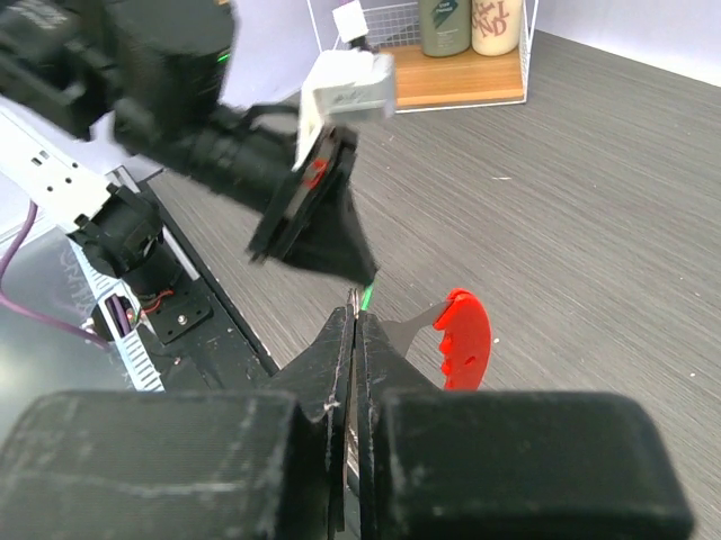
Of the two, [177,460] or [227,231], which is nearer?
[177,460]

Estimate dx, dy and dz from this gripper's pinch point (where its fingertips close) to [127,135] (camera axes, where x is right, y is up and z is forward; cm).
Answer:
(-13.5, 9.7, 10.8)

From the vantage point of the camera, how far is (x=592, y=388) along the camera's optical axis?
404 mm

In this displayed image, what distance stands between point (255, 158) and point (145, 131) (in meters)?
0.063

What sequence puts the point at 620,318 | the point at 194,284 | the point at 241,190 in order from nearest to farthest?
the point at 241,190, the point at 620,318, the point at 194,284

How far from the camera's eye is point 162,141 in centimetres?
25.7

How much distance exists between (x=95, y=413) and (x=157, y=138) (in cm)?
25.9

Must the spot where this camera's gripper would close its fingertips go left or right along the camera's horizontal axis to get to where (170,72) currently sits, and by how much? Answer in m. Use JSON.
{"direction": "left", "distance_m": 0.088}

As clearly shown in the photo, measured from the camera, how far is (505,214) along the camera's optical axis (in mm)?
544

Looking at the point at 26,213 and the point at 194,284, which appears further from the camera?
the point at 26,213

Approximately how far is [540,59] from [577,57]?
5.6 cm

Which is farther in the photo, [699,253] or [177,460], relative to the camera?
[699,253]

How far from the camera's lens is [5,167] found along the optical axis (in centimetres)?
41.0

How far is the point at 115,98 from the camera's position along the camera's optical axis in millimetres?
246

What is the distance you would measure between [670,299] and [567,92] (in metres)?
0.369

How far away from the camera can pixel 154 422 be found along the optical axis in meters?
0.033

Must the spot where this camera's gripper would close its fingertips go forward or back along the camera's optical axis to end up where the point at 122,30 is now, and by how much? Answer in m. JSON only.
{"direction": "forward", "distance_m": 0.047}

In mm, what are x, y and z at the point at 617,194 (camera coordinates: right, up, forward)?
(309, 91, 529)

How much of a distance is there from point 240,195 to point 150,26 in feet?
0.345

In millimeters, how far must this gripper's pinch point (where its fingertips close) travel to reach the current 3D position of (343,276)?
199

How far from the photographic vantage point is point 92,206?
451mm

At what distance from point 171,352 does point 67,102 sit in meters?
0.333

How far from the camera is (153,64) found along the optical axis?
204 millimetres

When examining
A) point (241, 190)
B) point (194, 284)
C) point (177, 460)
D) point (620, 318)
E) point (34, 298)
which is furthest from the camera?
point (34, 298)

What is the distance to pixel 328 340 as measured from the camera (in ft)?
0.367

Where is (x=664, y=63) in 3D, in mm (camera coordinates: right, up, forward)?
(452, 309, 654)

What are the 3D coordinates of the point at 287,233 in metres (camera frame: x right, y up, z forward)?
(-0.050, 0.024, 0.299)
